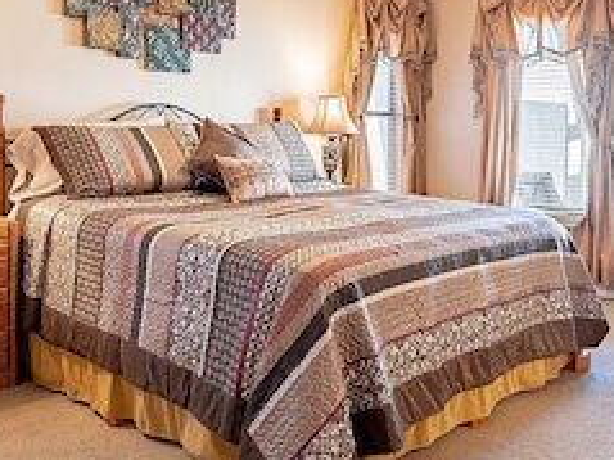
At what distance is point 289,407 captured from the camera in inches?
83.4

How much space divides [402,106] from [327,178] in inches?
57.3

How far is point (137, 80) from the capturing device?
164 inches

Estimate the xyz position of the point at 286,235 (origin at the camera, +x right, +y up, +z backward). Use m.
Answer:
(-0.07, 0.00, -2.51)

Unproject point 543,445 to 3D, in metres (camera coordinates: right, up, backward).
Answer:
(0.90, -0.80, -2.68)

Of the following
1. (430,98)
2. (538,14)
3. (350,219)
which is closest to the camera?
(350,219)

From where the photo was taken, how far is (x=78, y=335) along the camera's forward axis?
3001 mm

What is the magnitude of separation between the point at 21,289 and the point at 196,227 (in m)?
1.18

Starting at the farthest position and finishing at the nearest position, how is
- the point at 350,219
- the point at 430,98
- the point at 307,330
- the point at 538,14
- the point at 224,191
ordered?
the point at 430,98, the point at 538,14, the point at 224,191, the point at 350,219, the point at 307,330

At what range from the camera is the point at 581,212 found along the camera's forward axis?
198 inches

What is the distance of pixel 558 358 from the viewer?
3327 millimetres

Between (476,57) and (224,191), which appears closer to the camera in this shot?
(224,191)

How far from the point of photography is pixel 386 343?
7.59ft

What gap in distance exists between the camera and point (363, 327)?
2.21 m

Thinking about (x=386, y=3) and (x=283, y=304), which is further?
(x=386, y=3)

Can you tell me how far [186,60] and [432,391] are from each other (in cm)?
278

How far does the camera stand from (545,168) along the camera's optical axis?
208 inches

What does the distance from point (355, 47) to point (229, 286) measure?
349 centimetres

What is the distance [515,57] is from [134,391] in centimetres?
387

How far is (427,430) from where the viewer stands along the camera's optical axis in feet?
8.58

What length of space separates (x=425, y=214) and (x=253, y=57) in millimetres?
2234

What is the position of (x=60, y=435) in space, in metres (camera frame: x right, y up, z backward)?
(-0.96, -0.78, -2.80)

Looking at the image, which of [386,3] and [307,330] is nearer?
[307,330]
